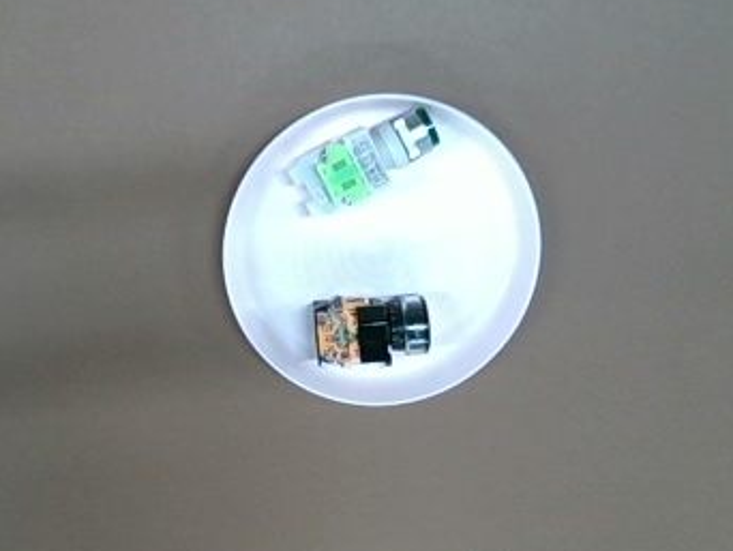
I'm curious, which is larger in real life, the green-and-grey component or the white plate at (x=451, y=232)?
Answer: white plate
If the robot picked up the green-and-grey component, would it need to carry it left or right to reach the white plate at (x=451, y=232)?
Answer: right
